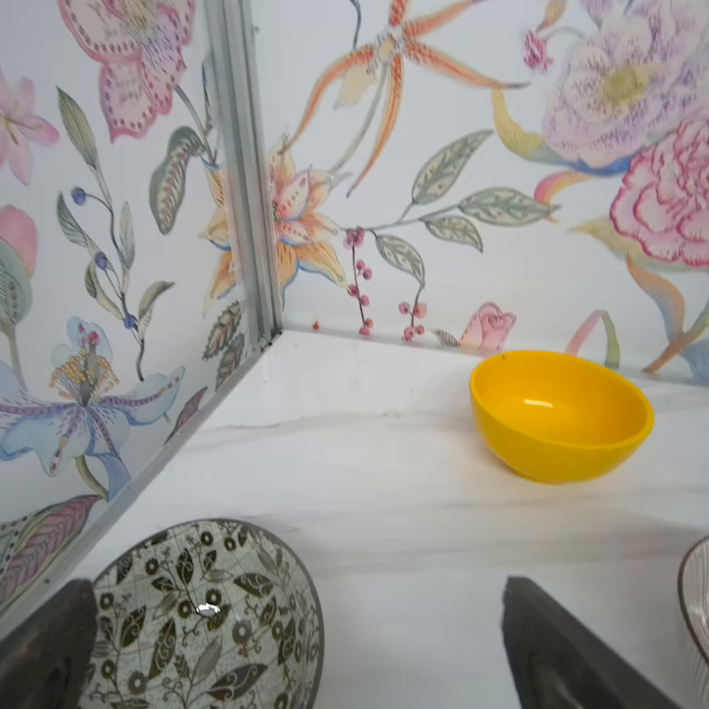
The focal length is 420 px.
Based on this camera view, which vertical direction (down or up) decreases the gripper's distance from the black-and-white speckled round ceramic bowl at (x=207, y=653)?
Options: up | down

down

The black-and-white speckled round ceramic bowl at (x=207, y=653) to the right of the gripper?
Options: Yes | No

No

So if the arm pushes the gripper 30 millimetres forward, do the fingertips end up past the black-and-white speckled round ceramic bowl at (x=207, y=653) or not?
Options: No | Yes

No

